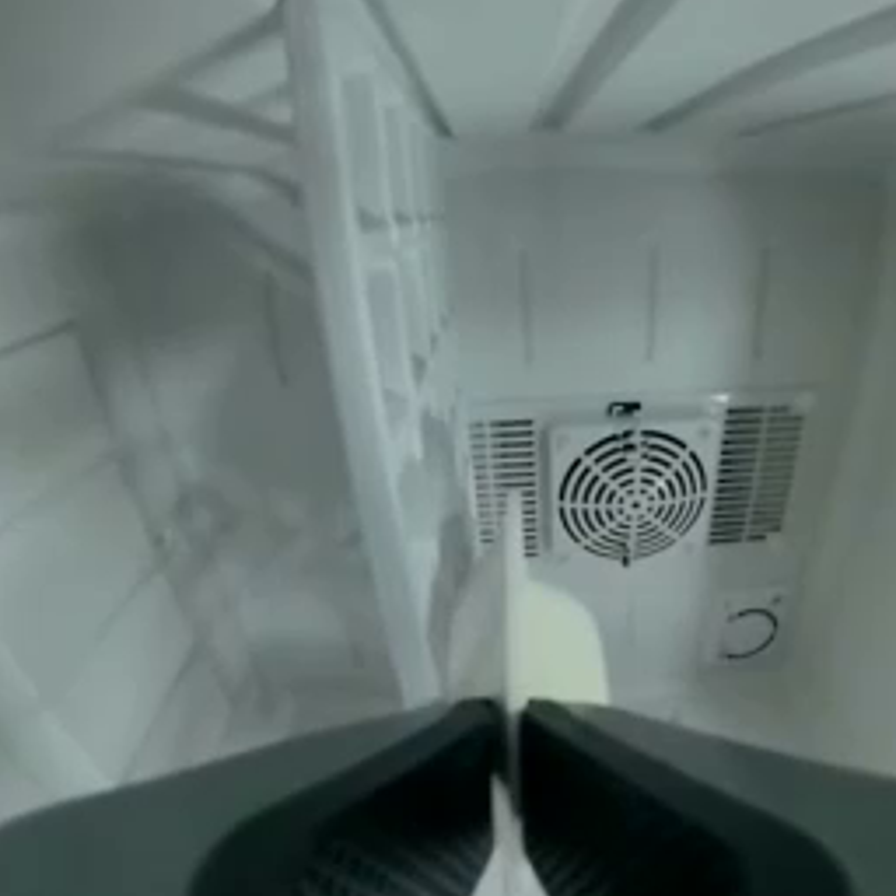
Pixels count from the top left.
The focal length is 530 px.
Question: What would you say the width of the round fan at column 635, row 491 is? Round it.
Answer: Approx. 8 cm.

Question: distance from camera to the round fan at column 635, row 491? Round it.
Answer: Approx. 27 cm.

